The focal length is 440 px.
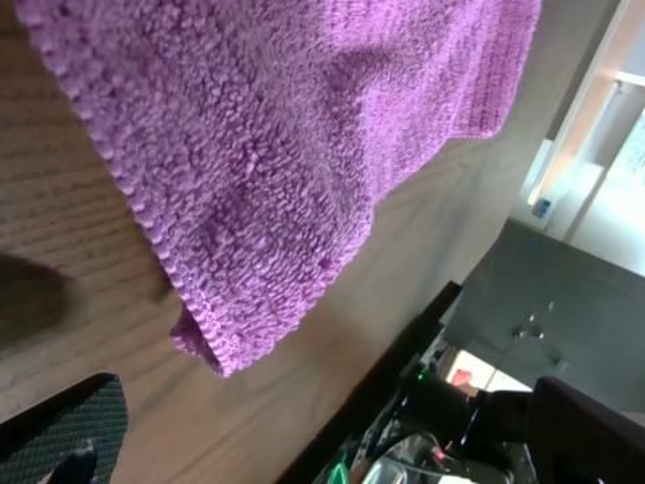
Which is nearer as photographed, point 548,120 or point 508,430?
point 508,430

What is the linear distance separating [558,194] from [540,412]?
11.703 feet

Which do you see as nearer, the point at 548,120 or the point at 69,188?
the point at 69,188

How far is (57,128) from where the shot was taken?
80 mm

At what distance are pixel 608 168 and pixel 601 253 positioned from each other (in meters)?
0.61

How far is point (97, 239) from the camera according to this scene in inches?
3.87

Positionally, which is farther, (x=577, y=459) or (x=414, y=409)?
(x=414, y=409)

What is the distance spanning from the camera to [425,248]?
15.11 inches

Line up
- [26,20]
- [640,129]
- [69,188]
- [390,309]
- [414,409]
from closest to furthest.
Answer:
[26,20] → [69,188] → [390,309] → [414,409] → [640,129]

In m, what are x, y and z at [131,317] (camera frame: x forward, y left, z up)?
(0.119, 0.052, -0.021)

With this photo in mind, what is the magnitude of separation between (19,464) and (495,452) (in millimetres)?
424

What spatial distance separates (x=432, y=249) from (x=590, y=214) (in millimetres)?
3297

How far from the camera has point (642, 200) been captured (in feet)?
9.77

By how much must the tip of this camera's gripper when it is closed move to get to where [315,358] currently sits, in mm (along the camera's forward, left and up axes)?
(170, 3, -37)

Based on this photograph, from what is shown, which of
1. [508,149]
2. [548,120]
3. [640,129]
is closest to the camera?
[508,149]

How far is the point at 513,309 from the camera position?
3314 millimetres

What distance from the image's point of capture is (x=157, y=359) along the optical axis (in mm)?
137

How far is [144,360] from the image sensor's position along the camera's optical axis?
13.1cm

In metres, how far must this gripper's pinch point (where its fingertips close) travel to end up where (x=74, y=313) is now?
0.06

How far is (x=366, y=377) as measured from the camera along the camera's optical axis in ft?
1.38

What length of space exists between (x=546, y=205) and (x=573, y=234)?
11.36 inches

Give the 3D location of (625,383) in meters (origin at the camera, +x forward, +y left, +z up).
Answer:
(3.046, -2.133, -0.999)

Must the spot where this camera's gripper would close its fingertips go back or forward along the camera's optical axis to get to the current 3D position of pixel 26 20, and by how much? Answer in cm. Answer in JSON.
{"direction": "back", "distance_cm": 2.9}

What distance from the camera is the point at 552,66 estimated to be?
0.53 meters

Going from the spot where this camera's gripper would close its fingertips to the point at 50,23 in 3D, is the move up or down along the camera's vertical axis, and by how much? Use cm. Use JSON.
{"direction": "up", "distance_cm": 6.8}

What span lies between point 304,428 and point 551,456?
0.26 meters

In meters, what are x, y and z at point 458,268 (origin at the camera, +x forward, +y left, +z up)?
(0.618, -0.193, -0.037)
